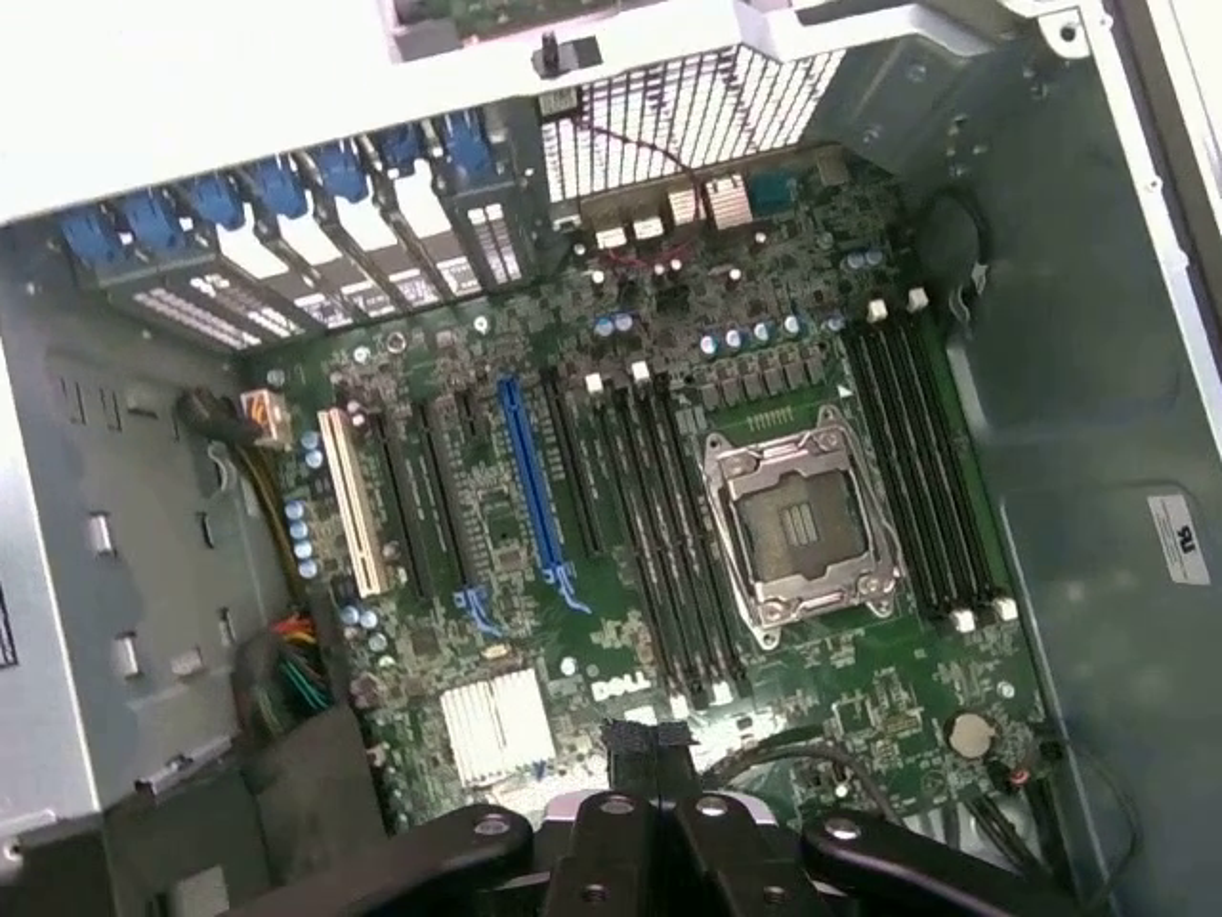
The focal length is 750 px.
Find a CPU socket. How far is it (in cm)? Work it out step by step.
Pixel: (804, 530)
Endpoints: (780, 438), (827, 611)
Size in the image = sqrt((827 - 780)**2 + (611 - 438)**2) = 179 px
True size ~ 8.3 cm
Distance from the camera = focal length * true size / size in the image = 750 * 8.3 / 179 = 34.8 cm
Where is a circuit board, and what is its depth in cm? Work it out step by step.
Pixel: (531, 428)
Endpoints: (345, 643), (970, 452)
Size in the image = sqrt((970 - 345)**2 + (643 - 452)**2) = 654 px
True size ~ 30.6 cm
Distance from the camera = focal length * true size / size in the image = 750 * 30.6 / 654 = 35.1 cm
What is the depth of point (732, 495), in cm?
34.8
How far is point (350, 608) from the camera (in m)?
0.341
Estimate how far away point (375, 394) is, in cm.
35.5
